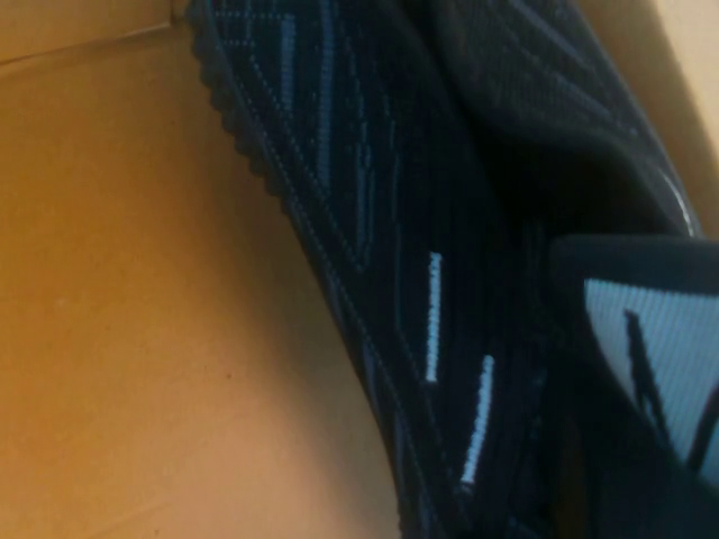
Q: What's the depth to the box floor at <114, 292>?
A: 24.9 cm.
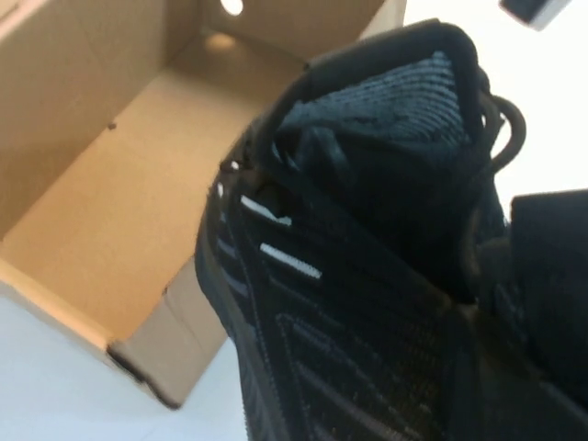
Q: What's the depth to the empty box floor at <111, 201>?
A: 46.3 cm.
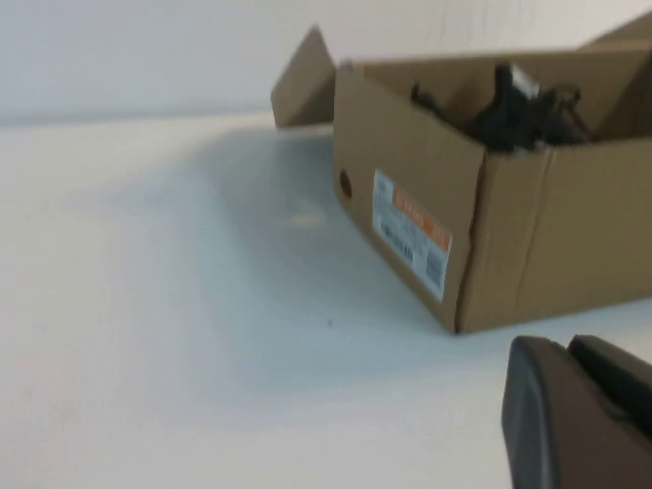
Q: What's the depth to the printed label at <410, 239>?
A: 39.8 cm.
